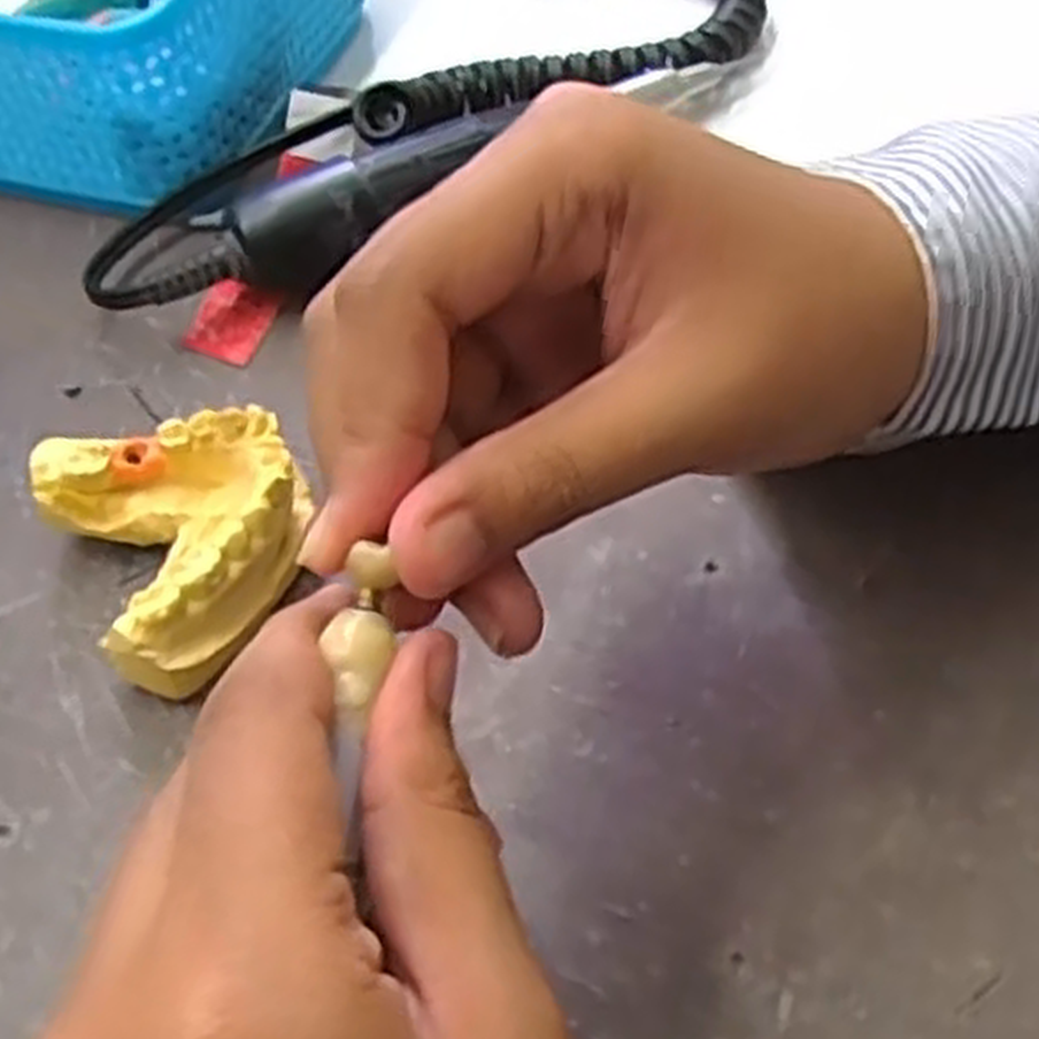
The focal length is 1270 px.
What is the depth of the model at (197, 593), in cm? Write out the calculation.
Opposite edges: (56, 437), (182, 702)
Real size ≈ 6.5 cm
Size in the image = √((182 − 56)² + (702 − 437)²) = 293 px
Distance = focal length × real size / size in the image = 1270 × 6.5 / 293 = 28.2 cm
